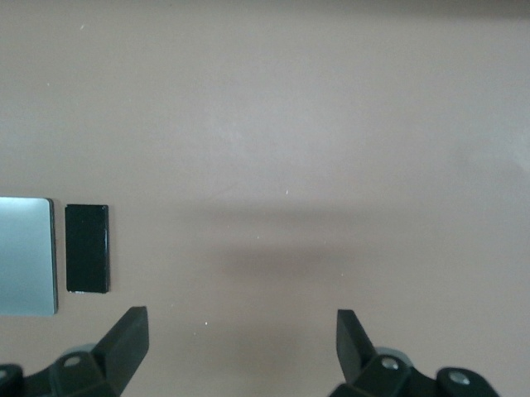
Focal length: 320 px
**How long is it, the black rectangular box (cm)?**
~15.5 cm

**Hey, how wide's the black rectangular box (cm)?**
~7.4 cm

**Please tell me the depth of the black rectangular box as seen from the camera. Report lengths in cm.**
~55.1 cm

